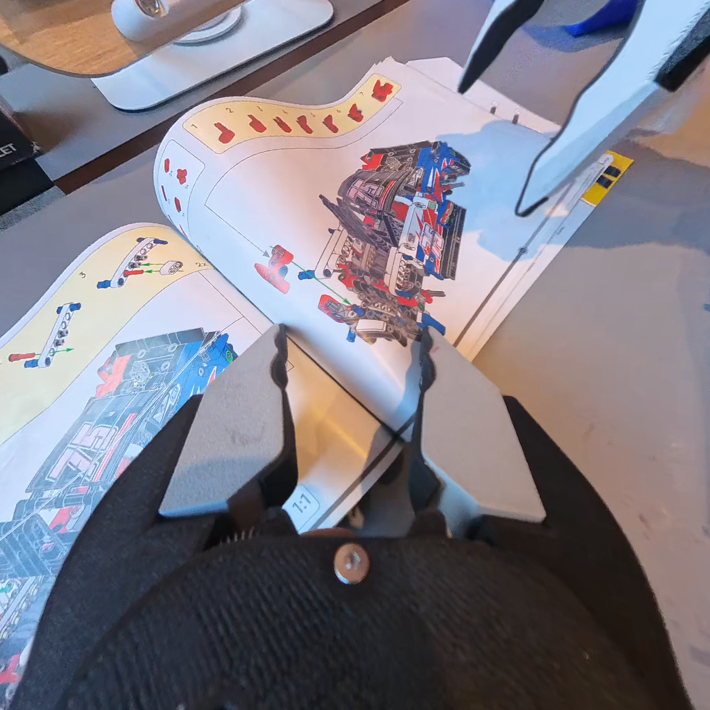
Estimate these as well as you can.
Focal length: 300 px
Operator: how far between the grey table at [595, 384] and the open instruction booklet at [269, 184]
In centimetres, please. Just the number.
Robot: 20.4
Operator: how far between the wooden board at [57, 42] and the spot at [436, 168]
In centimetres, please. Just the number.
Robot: 22.6
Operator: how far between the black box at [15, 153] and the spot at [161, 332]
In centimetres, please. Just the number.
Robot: 22.7
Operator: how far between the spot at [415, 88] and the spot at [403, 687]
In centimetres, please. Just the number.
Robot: 33.5
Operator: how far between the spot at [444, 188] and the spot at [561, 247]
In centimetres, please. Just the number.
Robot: 8.7
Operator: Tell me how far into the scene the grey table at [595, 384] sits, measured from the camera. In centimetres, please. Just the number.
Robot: 16.2
